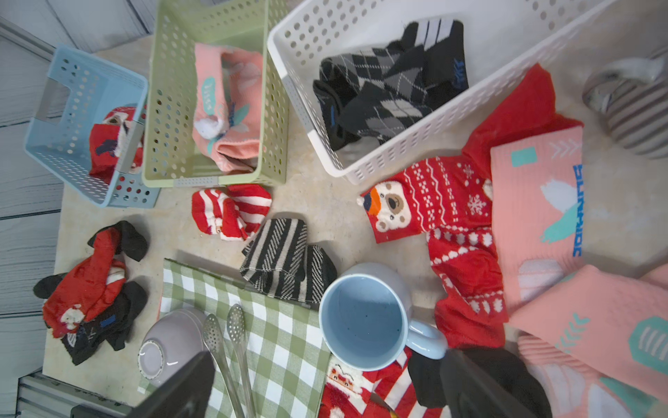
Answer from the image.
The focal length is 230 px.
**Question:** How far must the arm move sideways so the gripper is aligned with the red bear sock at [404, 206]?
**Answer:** 9.4 centimeters right

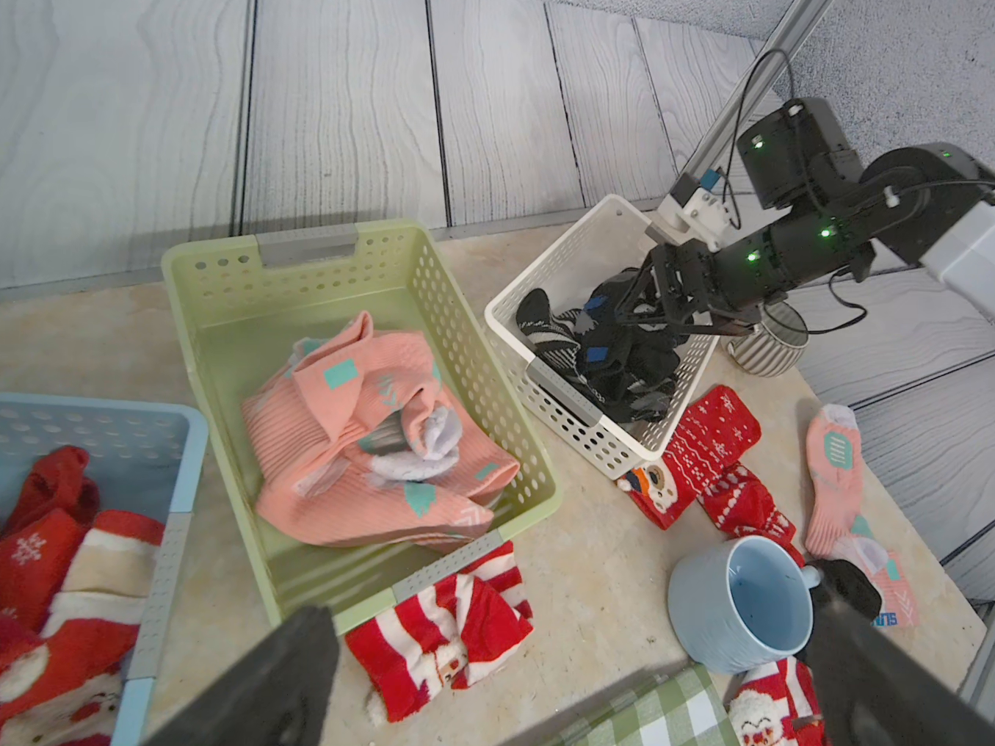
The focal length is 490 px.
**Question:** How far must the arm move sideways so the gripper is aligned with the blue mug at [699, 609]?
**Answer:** 12.1 centimeters right

